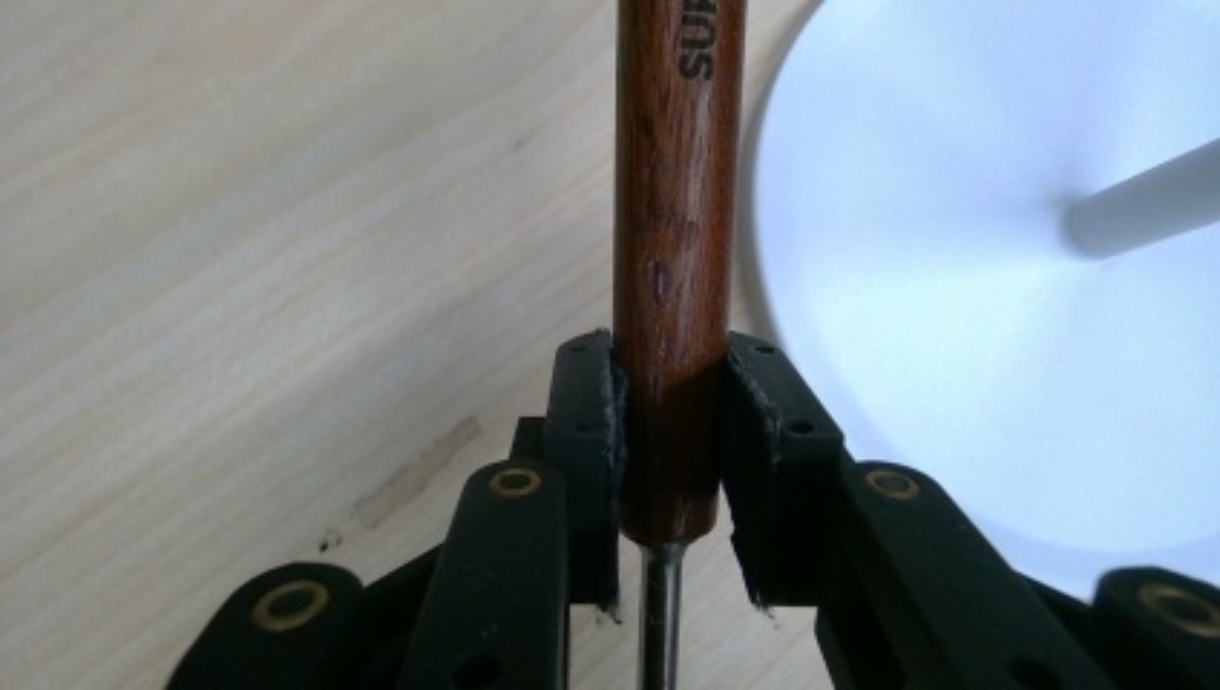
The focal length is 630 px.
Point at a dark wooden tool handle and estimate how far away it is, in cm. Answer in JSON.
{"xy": [680, 35], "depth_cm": 7.9}
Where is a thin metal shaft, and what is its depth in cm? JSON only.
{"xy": [663, 556], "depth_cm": 9.4}
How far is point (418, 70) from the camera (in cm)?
17.9
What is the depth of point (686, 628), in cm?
16.3
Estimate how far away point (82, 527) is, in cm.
14.8
